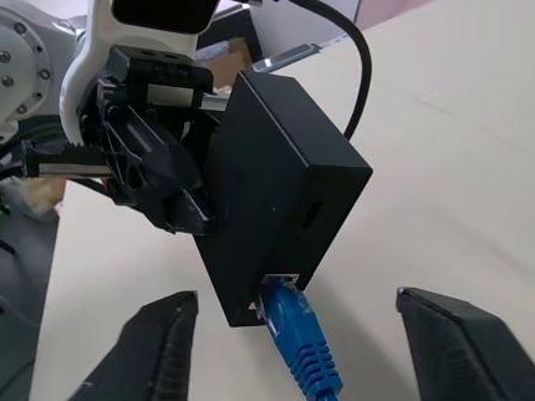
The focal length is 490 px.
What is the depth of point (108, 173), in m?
0.195
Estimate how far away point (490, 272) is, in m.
0.275
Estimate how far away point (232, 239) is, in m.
0.144
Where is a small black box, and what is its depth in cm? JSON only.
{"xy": [286, 177], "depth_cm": 11.9}
